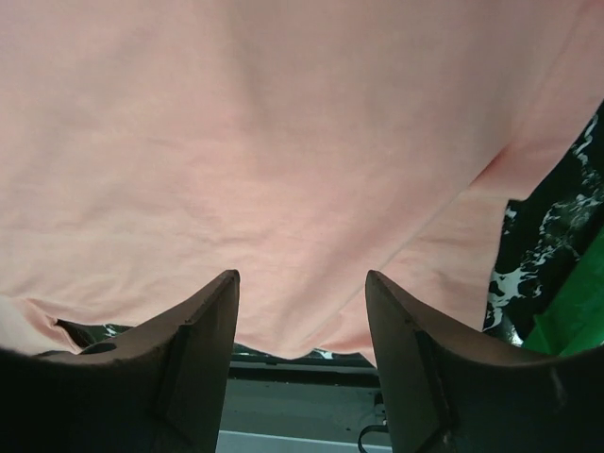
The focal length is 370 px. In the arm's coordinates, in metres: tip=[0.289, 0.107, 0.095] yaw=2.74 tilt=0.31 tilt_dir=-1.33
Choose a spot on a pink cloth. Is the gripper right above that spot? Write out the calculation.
Pink cloth: at (305, 145)
Spot straight below the gripper: (330, 180)
Offset right in the picture ~ -0.014 m
Offset up in the picture ~ 0.021 m
Picture right, in the arm's axes = (cos(yaw), sin(yaw)) = (cos(2.74), sin(2.74)) = (-0.920, 0.391)
Picture up, in the arm's axes = (-sin(yaw), cos(yaw)) = (-0.391, -0.920)
Move = offset right * picture right + offset up * picture up = -0.014 * (-0.920, 0.391) + 0.021 * (-0.391, -0.920) = (0.005, -0.025) m
Target = tip + move = (0.289, 0.107) + (0.005, -0.025) = (0.294, 0.082) m
Length of the move = sqrt(0.005**2 + (-0.025)**2) = 0.025 m
Lined up (within 0.02 m)? 0.025 >= 0.02, so no
